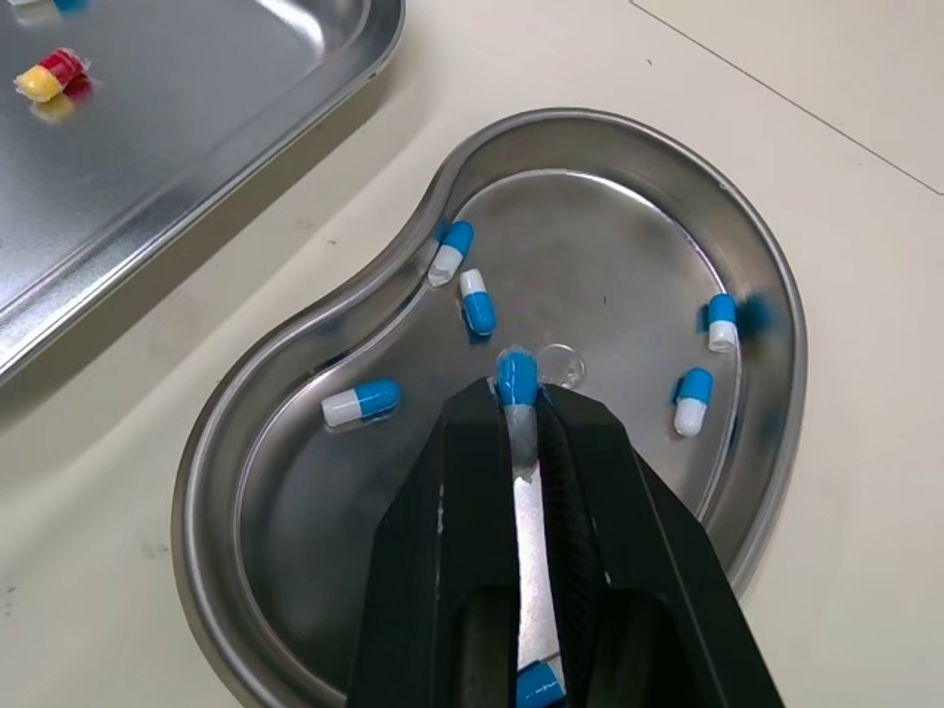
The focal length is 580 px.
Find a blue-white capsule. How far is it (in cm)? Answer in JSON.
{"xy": [372, 398], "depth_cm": 14.5}
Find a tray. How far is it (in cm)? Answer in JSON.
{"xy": [611, 232], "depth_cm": 18.6}
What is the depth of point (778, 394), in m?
0.16
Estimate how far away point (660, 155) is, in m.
0.18
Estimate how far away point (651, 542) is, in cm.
6.4
